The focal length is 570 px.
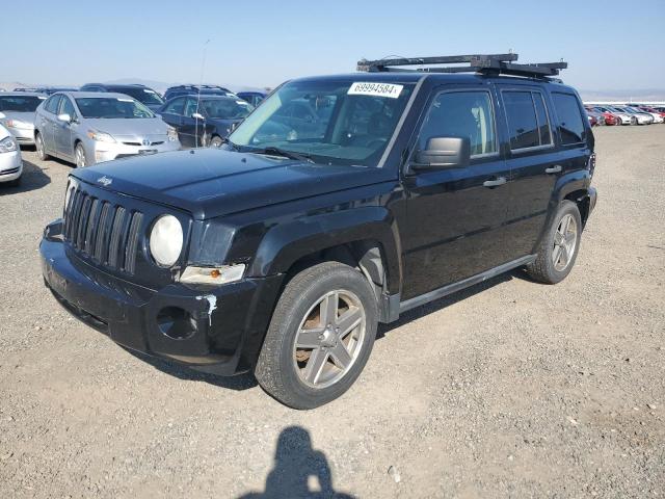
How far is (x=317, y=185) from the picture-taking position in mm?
3197

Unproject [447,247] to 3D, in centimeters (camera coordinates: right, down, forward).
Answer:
(81, -1, 404)

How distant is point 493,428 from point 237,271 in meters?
1.71

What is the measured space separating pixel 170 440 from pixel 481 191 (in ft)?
8.78

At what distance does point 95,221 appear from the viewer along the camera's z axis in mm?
3246

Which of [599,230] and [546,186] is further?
[599,230]

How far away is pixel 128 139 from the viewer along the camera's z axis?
1020 centimetres

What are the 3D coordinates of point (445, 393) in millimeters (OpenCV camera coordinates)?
(711, 908, 3625)

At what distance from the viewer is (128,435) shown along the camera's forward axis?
3074 mm

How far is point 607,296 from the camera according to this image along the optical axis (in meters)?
5.50

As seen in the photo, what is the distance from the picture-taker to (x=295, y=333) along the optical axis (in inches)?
122

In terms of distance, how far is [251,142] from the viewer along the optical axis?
4266 mm

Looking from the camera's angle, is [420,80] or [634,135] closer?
[420,80]

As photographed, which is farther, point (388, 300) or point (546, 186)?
point (546, 186)

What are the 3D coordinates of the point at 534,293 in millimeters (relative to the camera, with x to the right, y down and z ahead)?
(1937, 423, 5508)

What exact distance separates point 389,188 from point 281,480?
1760mm

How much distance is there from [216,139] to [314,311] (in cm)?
1018

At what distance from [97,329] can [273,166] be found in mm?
1371

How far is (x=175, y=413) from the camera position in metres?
3.29

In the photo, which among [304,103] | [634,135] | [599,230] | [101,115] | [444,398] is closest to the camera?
[444,398]

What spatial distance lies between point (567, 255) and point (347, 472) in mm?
3898

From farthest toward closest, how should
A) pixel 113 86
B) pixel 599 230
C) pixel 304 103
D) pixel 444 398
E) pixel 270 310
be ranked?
1. pixel 113 86
2. pixel 599 230
3. pixel 304 103
4. pixel 444 398
5. pixel 270 310

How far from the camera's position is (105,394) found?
3438mm
